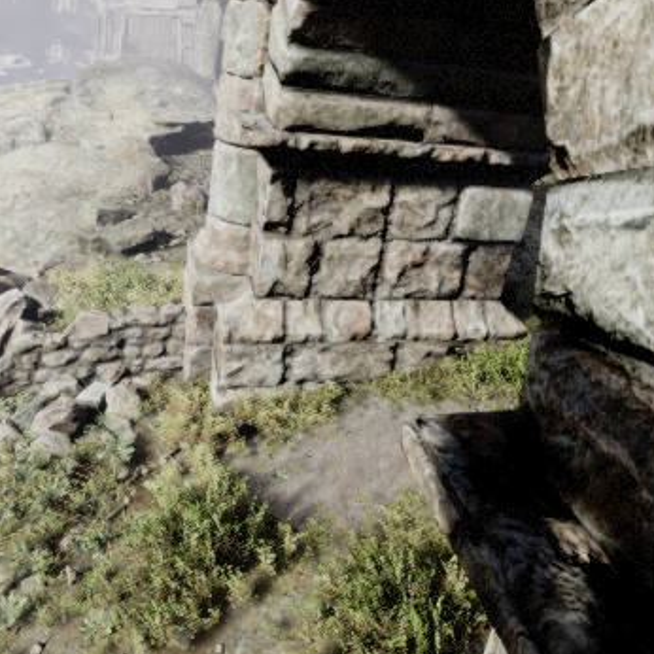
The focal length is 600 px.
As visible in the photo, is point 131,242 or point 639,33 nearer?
point 639,33

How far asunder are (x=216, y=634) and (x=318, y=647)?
24.1 inches

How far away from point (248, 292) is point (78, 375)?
203 centimetres

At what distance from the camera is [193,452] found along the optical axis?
5.14m

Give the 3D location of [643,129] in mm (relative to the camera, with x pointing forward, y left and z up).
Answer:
(1146, -620, 391)

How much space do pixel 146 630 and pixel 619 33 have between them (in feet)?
13.1

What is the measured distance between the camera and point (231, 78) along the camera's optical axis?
5.05m

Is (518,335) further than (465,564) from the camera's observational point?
Yes

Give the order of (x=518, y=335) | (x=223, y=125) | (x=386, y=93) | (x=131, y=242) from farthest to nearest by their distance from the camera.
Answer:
(x=131, y=242)
(x=518, y=335)
(x=223, y=125)
(x=386, y=93)

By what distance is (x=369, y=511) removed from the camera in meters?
4.60

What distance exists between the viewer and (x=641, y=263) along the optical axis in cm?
118

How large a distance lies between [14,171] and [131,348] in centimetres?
911

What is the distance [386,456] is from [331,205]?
2102 millimetres

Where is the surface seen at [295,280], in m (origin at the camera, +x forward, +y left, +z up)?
(5.43, 0.28, 0.45)

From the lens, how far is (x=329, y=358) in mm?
5721

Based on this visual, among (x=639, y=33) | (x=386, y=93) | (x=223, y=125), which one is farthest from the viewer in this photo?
(x=223, y=125)

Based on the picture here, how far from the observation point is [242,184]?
5.44 metres

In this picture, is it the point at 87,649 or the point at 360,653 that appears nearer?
the point at 360,653

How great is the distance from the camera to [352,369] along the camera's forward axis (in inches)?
231

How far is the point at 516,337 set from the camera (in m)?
6.17

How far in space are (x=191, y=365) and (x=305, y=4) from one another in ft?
12.0

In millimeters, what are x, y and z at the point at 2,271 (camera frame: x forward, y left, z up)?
(8993, 4879, 885)

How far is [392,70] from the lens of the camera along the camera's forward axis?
4.39 metres
